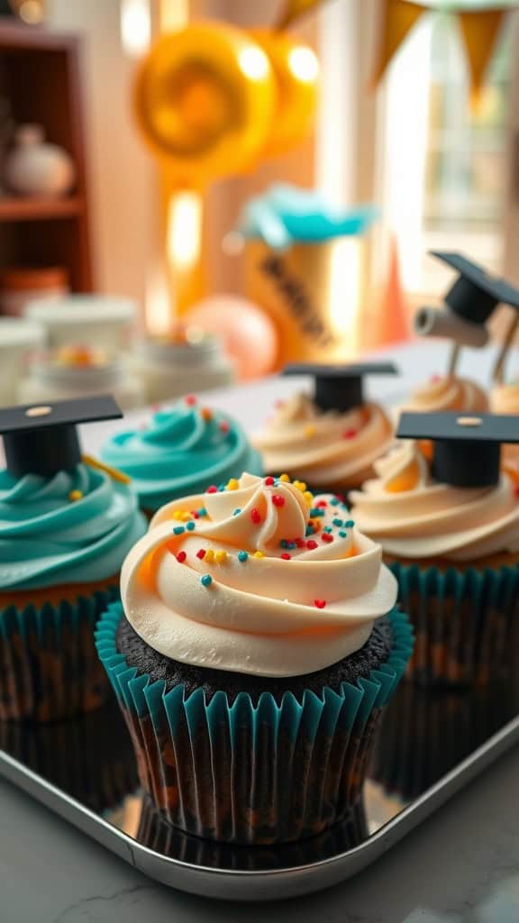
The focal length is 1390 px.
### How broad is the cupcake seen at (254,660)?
Approximately 74 millimeters.

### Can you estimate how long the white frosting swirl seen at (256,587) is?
I'd guess 66 millimeters.

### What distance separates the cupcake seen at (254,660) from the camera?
About 324 millimeters from the camera.

